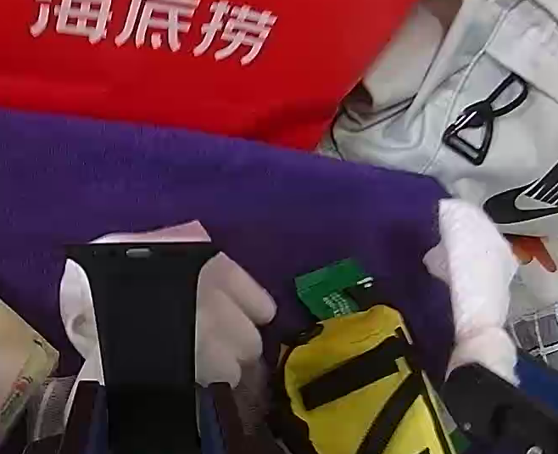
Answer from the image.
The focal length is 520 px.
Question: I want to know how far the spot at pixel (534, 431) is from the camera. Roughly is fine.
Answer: 13 cm.

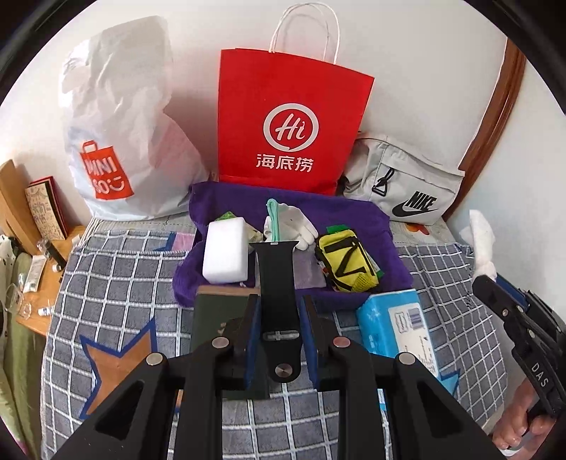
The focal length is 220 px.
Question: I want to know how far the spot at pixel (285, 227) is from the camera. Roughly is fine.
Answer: 32 cm.

